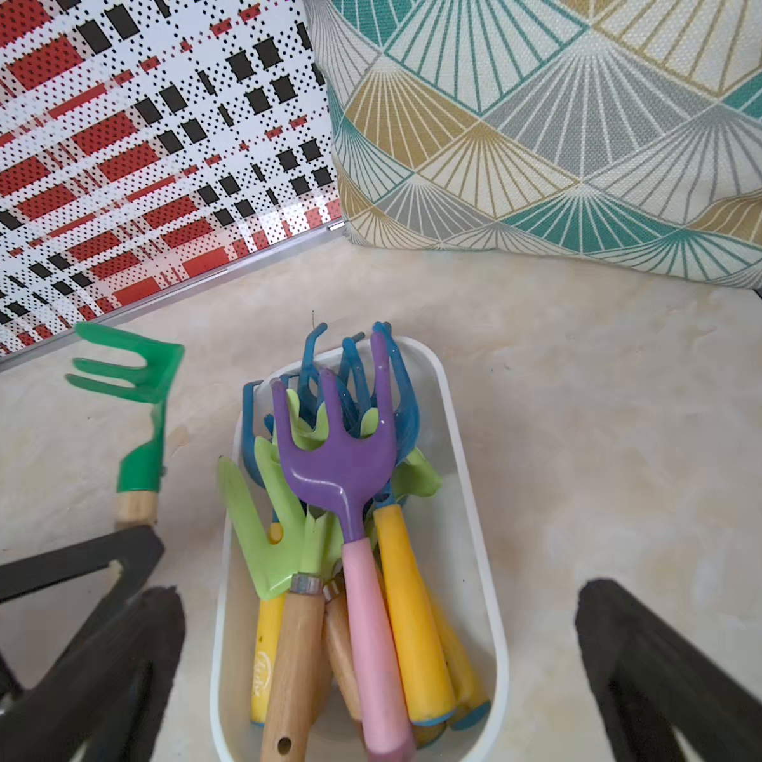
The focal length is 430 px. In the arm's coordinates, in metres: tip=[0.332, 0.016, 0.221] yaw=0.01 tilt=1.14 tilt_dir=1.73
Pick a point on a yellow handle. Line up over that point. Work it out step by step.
Yellow handle: pixel (416, 633)
Where the gripper would land: (478, 683)
Offset right in the image ≈ -0.027 m
Offset up in the image ≈ 0.019 m
Image right, in the arm's axes = (cos(yaw), sin(yaw)) = (cos(0.01), sin(0.01)) = (1.000, 0.010)
Image up, in the arm's axes = (-sin(yaw), cos(yaw)) = (-0.010, 1.000)
Move = offset right × image right + offset up × image up = -0.027 × (1.000, 0.010) + 0.019 × (-0.010, 1.000) = (-0.027, 0.019) m
Target = tip + move = (0.332, 0.016) + (-0.027, 0.019) = (0.305, 0.035) m
Length of the move = √((-0.027)² + 0.019²) = 0.033 m
Lined up to begin with (within 0.02 m)? 0.033 ≥ 0.02, so no
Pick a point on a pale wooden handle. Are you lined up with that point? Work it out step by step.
Pale wooden handle: pixel (340, 652)
Where the gripper would land: (478, 683)
Offset right in the image ≈ -0.075 m
Offset up in the image ≈ 0.014 m
Image right, in the arm's axes = (cos(yaw), sin(yaw)) = (cos(0.01), sin(0.01)) = (1.000, 0.010)
Image up, in the arm's axes = (-sin(yaw), cos(yaw)) = (-0.010, 1.000)
Move = offset right × image right + offset up × image up = -0.075 × (1.000, 0.010) + 0.014 × (-0.010, 1.000) = (-0.075, 0.013) m
Target = tip + move = (0.332, 0.016) + (-0.075, 0.013) = (0.257, 0.029) m
Length of the move = √((-0.075)² + 0.013²) = 0.076 m
Lined up (within 0.02 m)? 0.076 ≥ 0.02, so no
